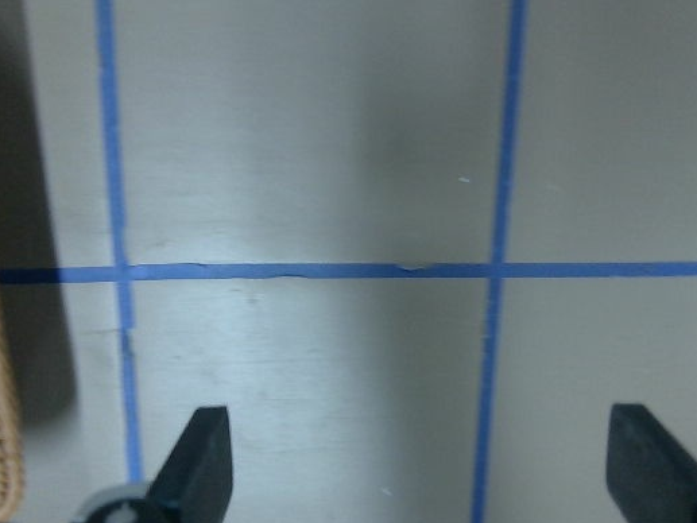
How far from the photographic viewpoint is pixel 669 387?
1.416 feet

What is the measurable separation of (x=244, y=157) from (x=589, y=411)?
291mm

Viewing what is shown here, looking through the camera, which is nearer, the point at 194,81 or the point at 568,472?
the point at 194,81

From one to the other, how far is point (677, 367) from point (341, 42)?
31.3cm

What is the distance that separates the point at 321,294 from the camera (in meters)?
0.412

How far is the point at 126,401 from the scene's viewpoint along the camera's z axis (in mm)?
426

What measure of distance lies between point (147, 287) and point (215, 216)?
0.064m

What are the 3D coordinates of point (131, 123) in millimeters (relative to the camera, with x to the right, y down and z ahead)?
(-130, -83, 384)

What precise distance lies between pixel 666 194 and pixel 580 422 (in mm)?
166

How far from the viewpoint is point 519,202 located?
0.400 meters

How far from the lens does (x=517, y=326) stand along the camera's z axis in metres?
0.420

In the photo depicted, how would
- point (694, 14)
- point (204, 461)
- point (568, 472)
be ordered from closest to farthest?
point (204, 461) < point (694, 14) < point (568, 472)

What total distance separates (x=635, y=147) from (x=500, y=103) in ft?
0.302

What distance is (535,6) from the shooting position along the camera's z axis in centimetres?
37.3

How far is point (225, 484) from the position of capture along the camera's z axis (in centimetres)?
14.1

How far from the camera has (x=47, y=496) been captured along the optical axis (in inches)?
17.35

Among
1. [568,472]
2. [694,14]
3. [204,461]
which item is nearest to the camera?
[204,461]

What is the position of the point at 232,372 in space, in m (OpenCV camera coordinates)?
(-0.077, 0.074, 0.423)

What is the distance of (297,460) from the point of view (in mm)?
439

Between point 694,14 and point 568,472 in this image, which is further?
point 568,472

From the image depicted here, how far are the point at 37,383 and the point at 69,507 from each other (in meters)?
0.094

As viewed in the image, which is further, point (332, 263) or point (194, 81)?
point (332, 263)

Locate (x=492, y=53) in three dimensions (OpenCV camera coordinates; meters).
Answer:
(0.087, -0.126, 0.379)
